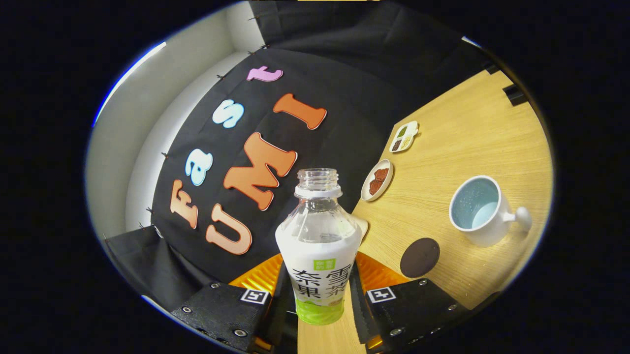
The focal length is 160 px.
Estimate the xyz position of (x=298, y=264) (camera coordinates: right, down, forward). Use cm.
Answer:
(-1.4, 6.2, 9.4)

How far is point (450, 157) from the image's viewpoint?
325 millimetres

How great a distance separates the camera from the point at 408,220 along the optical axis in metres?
0.365

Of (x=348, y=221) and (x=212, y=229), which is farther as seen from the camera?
(x=212, y=229)

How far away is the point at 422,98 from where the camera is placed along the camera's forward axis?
823mm

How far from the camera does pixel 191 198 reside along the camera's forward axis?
76.1cm

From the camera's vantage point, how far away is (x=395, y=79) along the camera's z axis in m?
0.823

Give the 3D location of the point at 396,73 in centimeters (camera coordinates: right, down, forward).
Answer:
(55.0, -88.8, 77.8)

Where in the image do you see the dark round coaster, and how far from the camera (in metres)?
(419, 257), 0.245 metres

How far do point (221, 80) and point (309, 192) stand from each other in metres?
1.437

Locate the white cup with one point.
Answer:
[480, 209]

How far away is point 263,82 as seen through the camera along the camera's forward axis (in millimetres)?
840

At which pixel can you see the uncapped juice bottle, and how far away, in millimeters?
(319, 246), 89 millimeters

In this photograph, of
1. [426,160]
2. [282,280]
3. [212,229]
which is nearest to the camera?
[282,280]

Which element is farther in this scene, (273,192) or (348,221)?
(273,192)

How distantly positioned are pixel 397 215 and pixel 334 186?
39.9cm

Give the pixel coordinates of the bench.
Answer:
(472, 147)

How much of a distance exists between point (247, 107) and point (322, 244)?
1.021m

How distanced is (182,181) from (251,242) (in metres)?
0.638

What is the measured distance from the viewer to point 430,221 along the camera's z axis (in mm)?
287

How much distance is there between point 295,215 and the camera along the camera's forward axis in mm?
106
